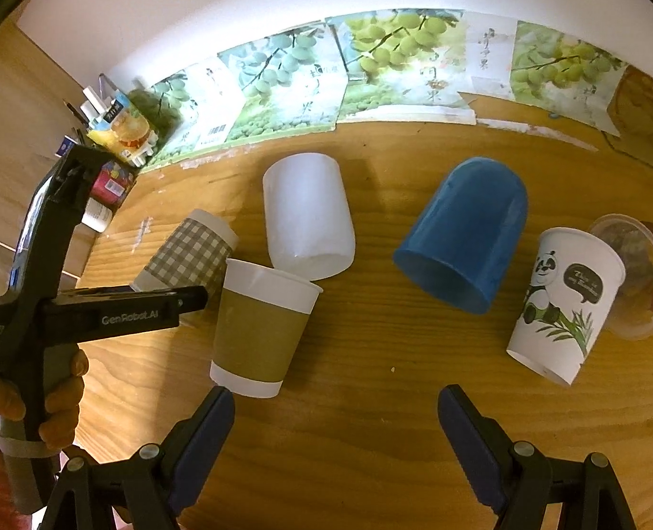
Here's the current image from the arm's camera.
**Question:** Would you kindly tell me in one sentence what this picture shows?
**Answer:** It shows a gripper's view of assorted cups on a wooden table, with another black gripper device held by a hand on the left.

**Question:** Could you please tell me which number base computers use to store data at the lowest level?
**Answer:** Base two, or binary

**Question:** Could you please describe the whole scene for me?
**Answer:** Several cups, including plain, checkered and printed ones, sit on a wooden table with printed sheets of green plant pictures along its far edge. Dark gripper jaws reach in from the bottom, and a hand on the left holds a black device labelled GenrobotAI. Some bottles and other small items are gathered in the upper left.

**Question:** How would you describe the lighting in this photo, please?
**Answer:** Bright and fairly even

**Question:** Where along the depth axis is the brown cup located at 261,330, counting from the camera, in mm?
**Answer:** 173 millimetres.

